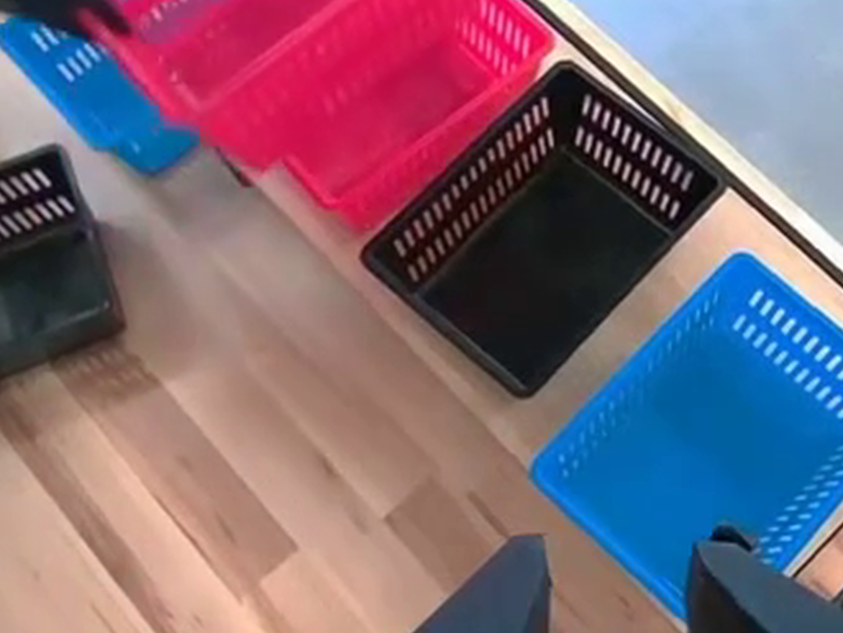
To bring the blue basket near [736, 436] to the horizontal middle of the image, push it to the left.
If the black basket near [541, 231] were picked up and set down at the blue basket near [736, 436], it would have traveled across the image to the right.
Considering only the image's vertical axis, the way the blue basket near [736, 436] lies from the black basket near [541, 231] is down.
